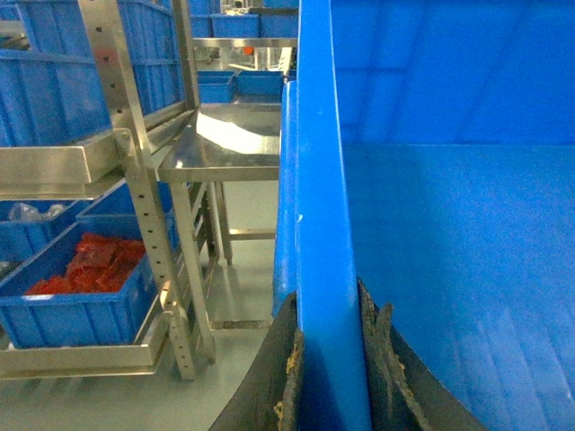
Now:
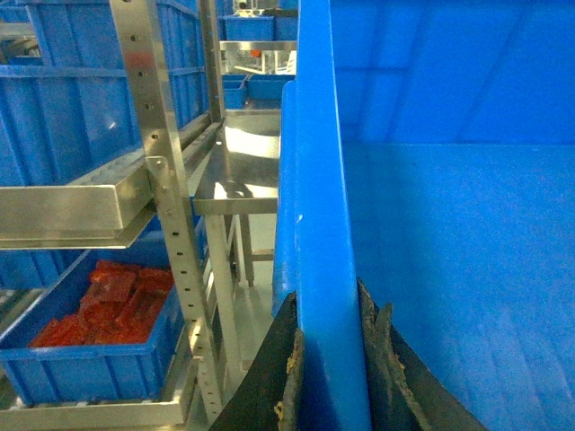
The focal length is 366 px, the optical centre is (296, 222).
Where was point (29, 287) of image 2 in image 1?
[22, 259]
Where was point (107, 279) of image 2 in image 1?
[91, 249]
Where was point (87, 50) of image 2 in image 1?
[67, 43]
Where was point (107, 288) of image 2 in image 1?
[91, 256]
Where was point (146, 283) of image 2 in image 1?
[126, 252]
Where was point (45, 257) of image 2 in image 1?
[36, 230]
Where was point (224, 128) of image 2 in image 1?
[197, 114]
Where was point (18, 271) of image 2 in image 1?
[13, 240]
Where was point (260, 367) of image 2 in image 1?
on the gripper
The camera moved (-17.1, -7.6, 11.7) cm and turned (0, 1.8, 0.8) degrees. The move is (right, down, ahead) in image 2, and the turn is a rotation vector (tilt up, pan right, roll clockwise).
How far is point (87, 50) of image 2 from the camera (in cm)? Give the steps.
Match in image 1: (67, 43)
Lens distortion: small
Corrected for the turn = (67, 43) rotated by (0, -1.8, -0.8) degrees = (48, 43)
Shift in x = 48 - 87 = -39 px
Pixels from centre = 48 - 296 = -248 px
Depth = (focal length * move right - pixels from centre * move ahead) / shift = (366 * (-17.1) - (-248) * 11.7) / (-39) = (-6258.6 - (-2901.6)) / (-39) = -3357 / (-39) = 86.1 cm
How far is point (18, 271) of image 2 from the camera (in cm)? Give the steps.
Match in image 1: (13, 240)
Lens distortion: small
Corrected for the turn = (13, 240) rotated by (0, -1.8, -0.8) degrees = (-6, 245)
Shift in y = 245 - 271 = -26 px
Pixels from centre = 245 - 222 = 23 px
Depth = (focal length * move down - pixels from centre * move ahead) / shift = (366 * (-7.6) - 23 * 11.7) / (-26) = (-2781.6 - 269.1) / (-26) = -3050.7 / (-26) = 117.3 cm
